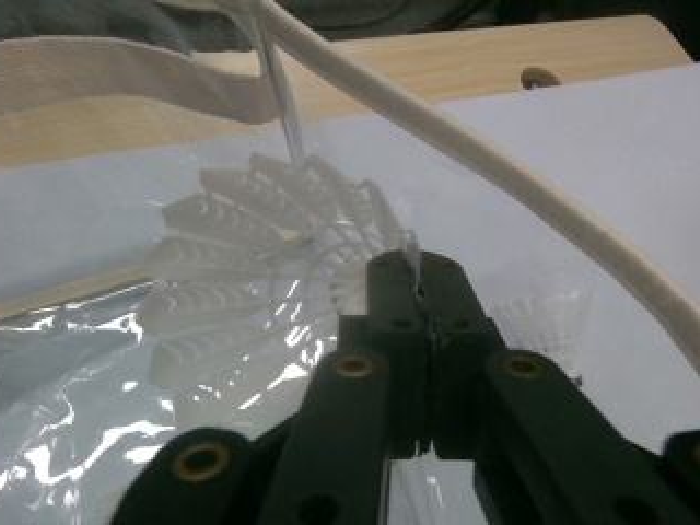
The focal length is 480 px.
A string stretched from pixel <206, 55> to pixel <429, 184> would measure 23.6cm.
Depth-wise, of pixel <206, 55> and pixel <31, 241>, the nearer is pixel <206, 55>.
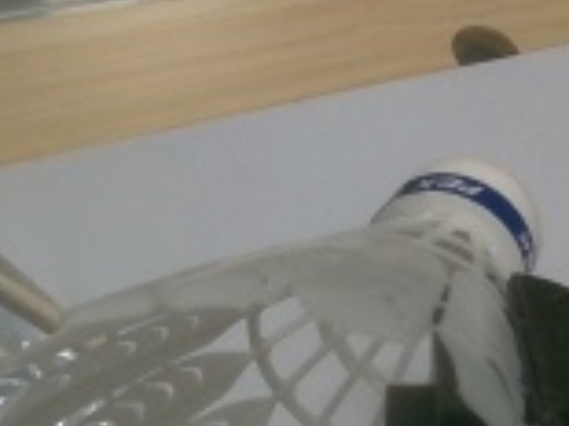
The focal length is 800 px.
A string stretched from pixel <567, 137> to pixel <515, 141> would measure 3.6cm.
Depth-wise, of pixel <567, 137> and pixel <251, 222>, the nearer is pixel <251, 222>.
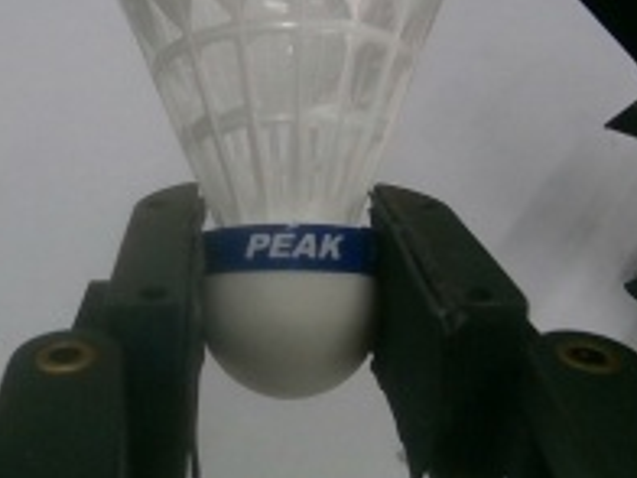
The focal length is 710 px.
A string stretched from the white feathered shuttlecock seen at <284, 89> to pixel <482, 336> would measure 3.8cm.
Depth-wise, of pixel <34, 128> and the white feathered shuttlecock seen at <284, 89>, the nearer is the white feathered shuttlecock seen at <284, 89>.
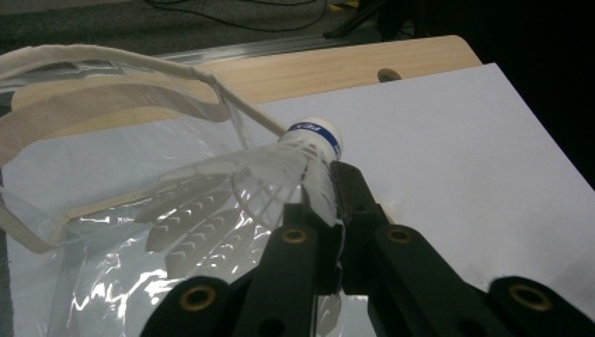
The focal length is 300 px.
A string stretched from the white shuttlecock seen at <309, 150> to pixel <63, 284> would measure 29.8cm.
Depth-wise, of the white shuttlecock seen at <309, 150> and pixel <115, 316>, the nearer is the white shuttlecock seen at <309, 150>.
